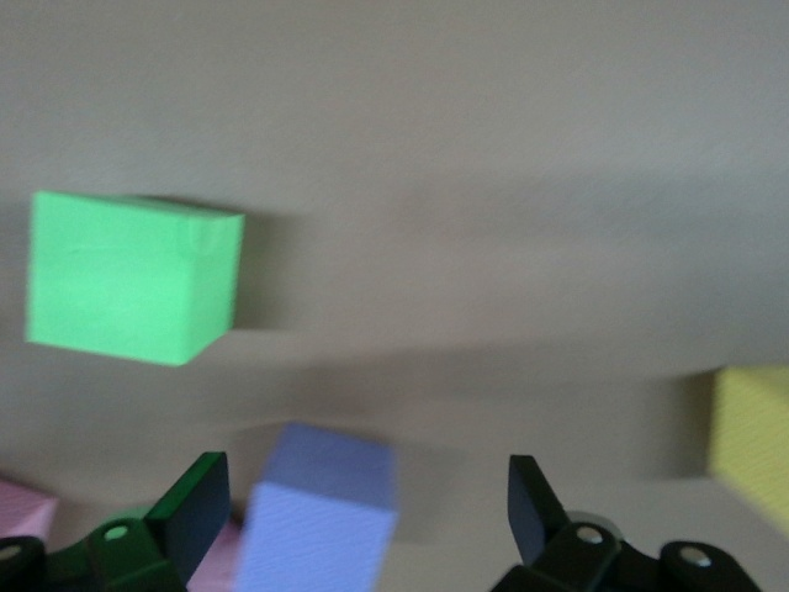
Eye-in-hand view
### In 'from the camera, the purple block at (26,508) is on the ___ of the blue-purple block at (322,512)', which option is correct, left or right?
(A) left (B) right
(A) left

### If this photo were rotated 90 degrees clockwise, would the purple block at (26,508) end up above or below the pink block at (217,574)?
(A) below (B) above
(B) above

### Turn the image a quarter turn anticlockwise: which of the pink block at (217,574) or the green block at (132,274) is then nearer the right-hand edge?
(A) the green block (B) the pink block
(B) the pink block

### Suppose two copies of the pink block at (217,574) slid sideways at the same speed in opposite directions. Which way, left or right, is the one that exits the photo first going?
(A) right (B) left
(B) left

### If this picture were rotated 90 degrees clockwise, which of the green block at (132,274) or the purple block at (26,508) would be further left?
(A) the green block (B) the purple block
(B) the purple block

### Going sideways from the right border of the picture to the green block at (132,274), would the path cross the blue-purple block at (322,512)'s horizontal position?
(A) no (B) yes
(B) yes

